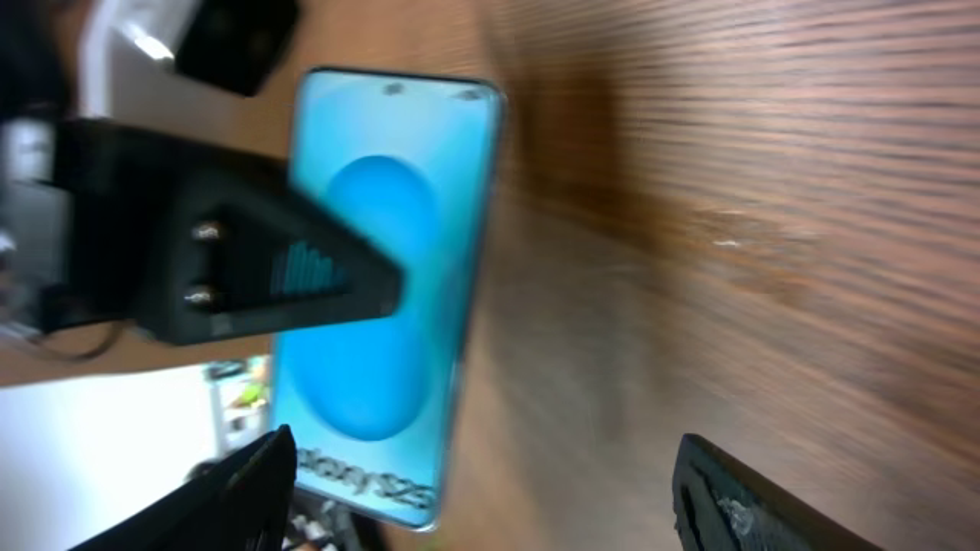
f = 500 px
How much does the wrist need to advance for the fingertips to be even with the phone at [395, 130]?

3.3in.

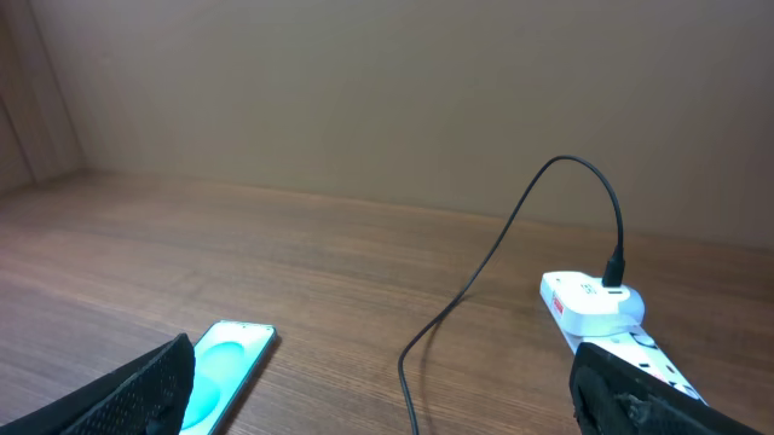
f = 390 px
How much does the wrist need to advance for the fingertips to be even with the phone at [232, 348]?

7.8in.

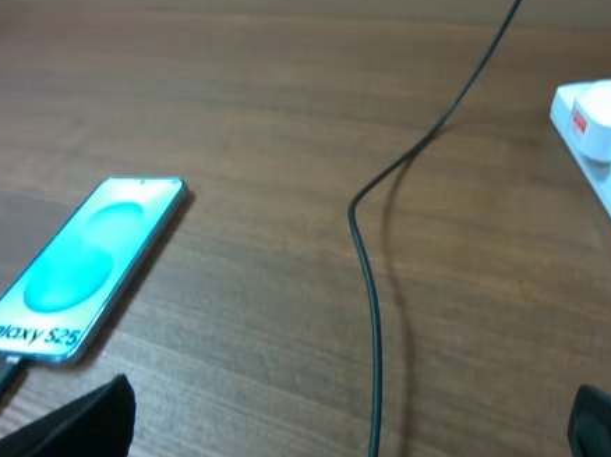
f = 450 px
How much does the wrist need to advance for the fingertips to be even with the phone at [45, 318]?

5.0in.

